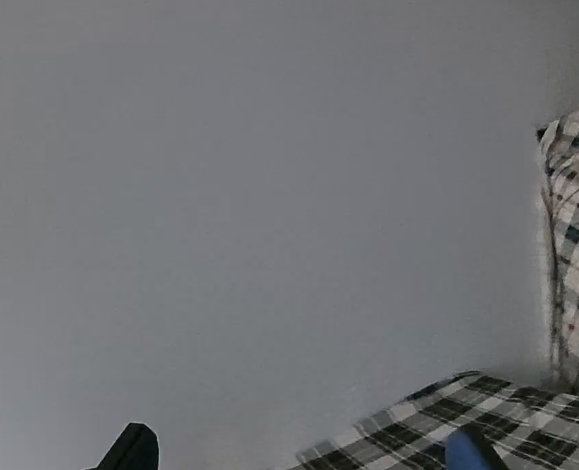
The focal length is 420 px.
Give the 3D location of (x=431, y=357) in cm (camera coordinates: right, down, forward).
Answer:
(16.2, 13.5, 44.0)

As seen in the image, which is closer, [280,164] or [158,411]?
[158,411]

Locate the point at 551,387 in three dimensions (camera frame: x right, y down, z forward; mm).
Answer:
(395, 211, 506)

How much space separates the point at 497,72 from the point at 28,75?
59.3cm

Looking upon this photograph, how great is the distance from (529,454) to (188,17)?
1.650 ft

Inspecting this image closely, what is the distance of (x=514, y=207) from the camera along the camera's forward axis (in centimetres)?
51.6

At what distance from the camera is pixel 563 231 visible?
0.508m

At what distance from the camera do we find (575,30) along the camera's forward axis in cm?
67.5

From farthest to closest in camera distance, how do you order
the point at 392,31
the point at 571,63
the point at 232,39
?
1. the point at 571,63
2. the point at 392,31
3. the point at 232,39

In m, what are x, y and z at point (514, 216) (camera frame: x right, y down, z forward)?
(0.304, -0.037, 0.514)

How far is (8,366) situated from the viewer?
292 mm

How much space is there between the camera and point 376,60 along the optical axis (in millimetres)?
454

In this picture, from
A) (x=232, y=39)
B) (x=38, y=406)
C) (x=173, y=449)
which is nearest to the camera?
(x=38, y=406)

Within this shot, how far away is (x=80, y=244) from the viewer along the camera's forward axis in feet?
1.077

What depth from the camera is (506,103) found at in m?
0.535

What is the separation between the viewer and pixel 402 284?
1.427 feet

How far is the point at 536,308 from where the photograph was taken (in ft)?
1.693

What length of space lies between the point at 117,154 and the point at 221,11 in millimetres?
187

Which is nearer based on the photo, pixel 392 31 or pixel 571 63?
pixel 392 31

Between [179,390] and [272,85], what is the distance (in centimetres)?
30.5

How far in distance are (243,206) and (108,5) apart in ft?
0.844

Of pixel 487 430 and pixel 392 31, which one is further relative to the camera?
pixel 392 31

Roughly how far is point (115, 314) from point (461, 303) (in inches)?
14.87
